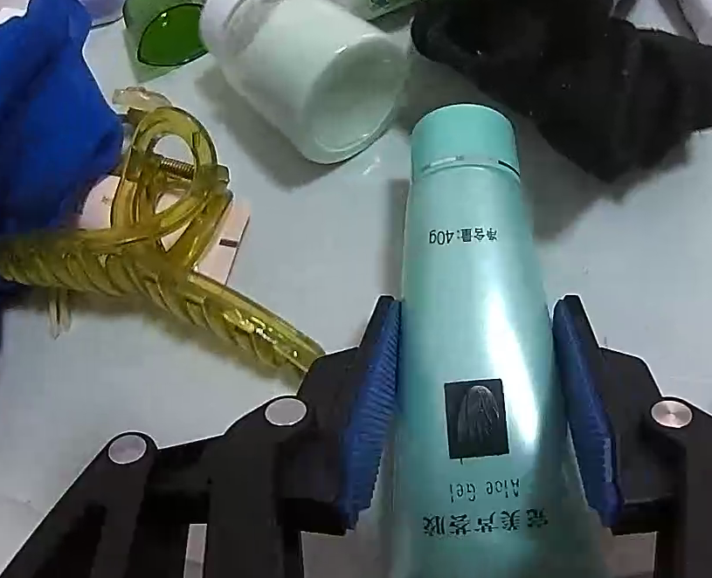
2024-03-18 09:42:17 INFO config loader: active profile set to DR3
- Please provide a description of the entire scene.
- A teal tube lies on a white surface between the two blue-padded jaws of a black gripper. To the left are a translucent yellow hair claw clip and a blue cloth-like item. A pale container lying on its side, a green translucent object and a black fabric item are located toward the back.
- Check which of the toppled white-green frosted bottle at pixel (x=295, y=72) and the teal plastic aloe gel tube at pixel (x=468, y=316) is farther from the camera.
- the toppled white-green frosted bottle
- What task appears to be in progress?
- The gripper appears to be grasping a teal tube.
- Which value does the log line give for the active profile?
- The log line gives the active profile as DR3.
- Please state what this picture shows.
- The picture shows a black gripper with blue pads positioned around a teal tube on a white surface, with various other items nearby.
